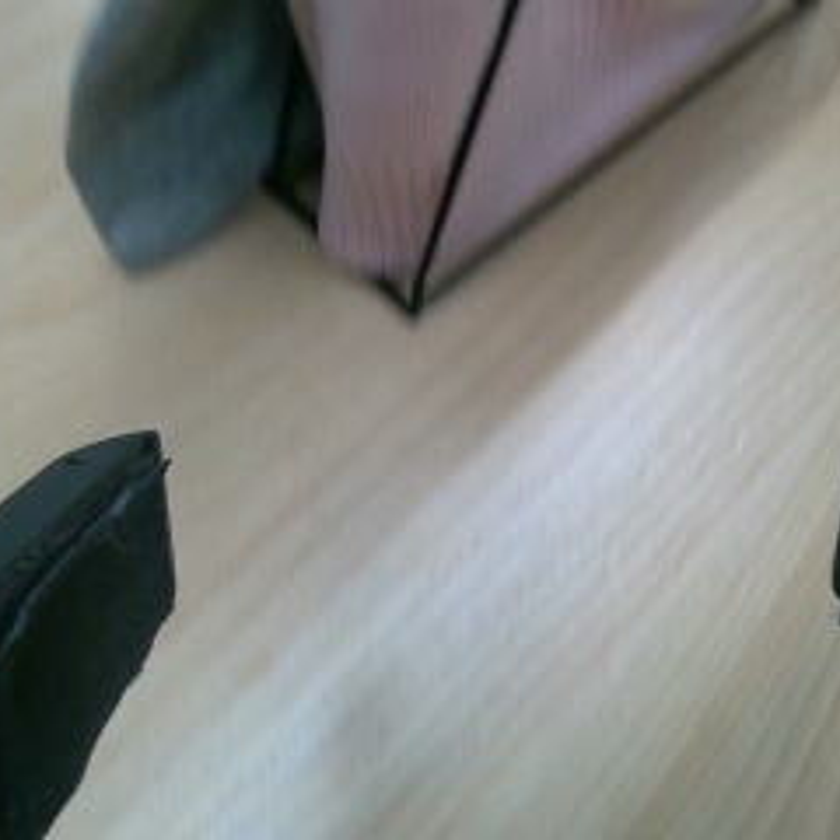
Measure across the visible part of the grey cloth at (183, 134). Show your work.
Physical size ≈ 5.9 cm
Edge pixels: (68, 134), (274, 134)
Apparent size = 274 − 68 = 206 px
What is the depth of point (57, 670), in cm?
7.1
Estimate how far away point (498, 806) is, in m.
0.154
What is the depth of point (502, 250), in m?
0.218
